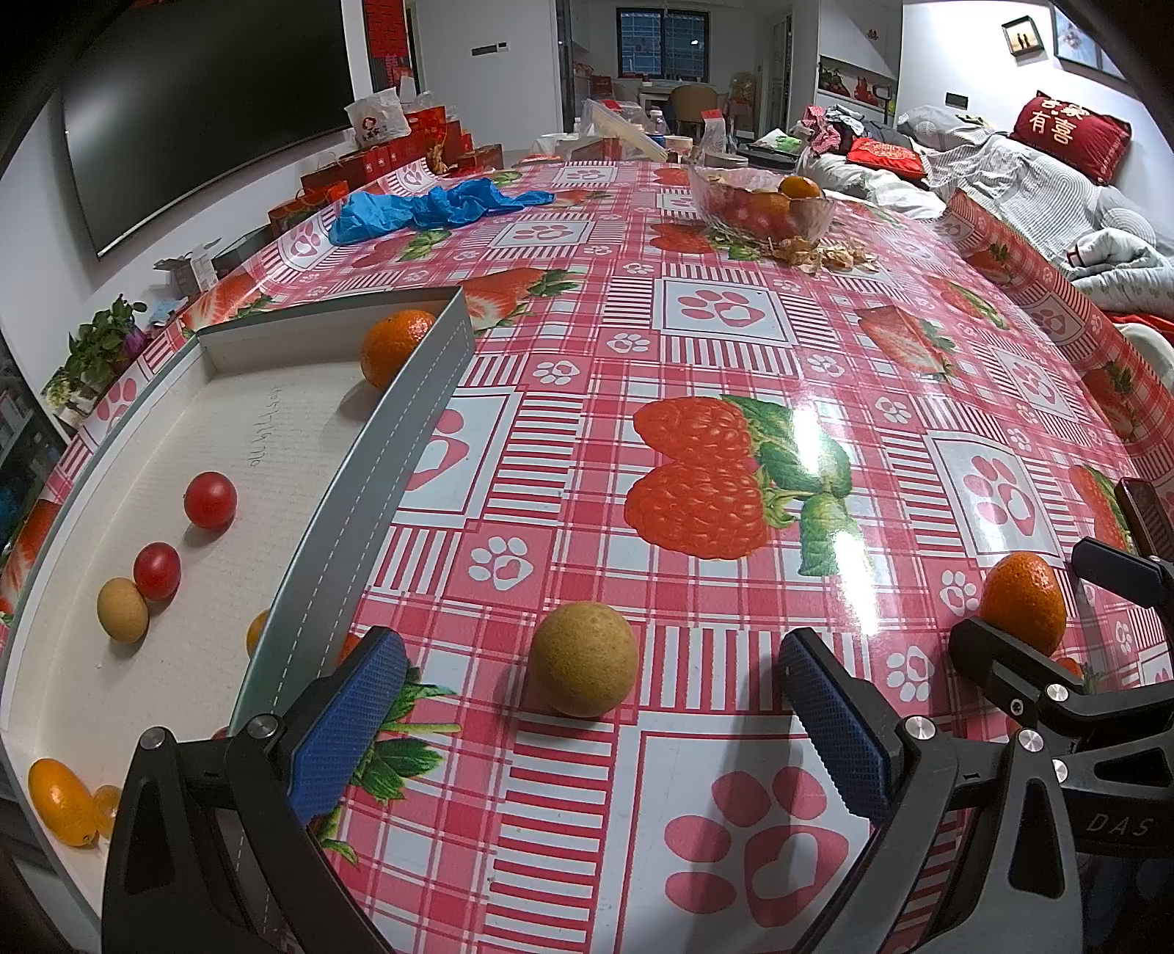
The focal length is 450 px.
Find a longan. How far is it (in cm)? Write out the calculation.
Position in the image: (584, 659)
Opposite edges: (529, 650), (638, 669)
Apparent size = sqrt((638 - 529)^2 + (669 - 650)^2) = 111 px
Physical size ≈ 2.5 cm
Distance = focal length * physical size / apparent size = 450 * 2.5 / 111 = 10.1 cm
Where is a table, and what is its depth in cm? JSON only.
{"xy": [734, 412], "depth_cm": 17.3}
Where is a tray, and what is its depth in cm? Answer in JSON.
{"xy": [382, 470], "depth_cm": 13.4}
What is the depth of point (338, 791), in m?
0.066
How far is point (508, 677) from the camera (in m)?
0.113
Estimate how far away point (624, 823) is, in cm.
8.8
